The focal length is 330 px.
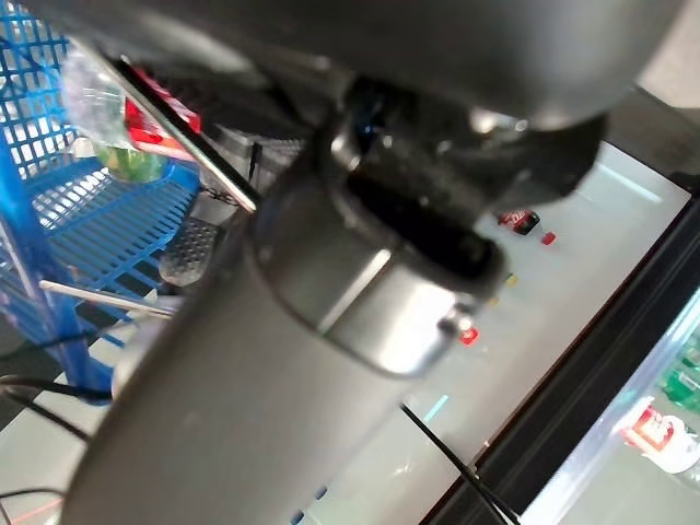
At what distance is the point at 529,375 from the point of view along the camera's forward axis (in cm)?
67.7

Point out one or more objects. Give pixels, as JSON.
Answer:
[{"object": "bottle", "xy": [115, 121]}, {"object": "blue mesh", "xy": [98, 231]}]

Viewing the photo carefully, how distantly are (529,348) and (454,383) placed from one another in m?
0.17

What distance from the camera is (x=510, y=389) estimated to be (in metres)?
0.68

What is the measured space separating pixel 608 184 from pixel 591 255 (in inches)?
7.56

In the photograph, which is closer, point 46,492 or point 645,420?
point 645,420

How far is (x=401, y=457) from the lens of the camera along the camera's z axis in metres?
0.68

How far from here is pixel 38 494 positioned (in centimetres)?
71.7

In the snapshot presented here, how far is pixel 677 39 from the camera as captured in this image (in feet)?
2.42

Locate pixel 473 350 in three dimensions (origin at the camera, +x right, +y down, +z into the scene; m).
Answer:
(0.260, 0.149, 0.714)

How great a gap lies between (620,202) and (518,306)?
347mm

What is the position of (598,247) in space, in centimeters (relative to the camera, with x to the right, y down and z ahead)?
(54.5, -7.5, 73.1)

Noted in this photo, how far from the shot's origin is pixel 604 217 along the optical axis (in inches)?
29.56

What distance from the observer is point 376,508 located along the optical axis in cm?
65.8

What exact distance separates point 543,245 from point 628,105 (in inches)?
21.83

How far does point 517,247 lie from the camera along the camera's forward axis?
0.77 meters
